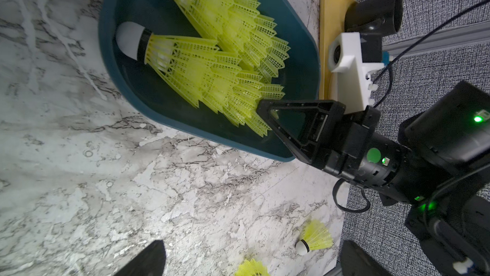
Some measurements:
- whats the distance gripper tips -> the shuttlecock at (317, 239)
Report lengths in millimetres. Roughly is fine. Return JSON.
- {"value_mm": 365}
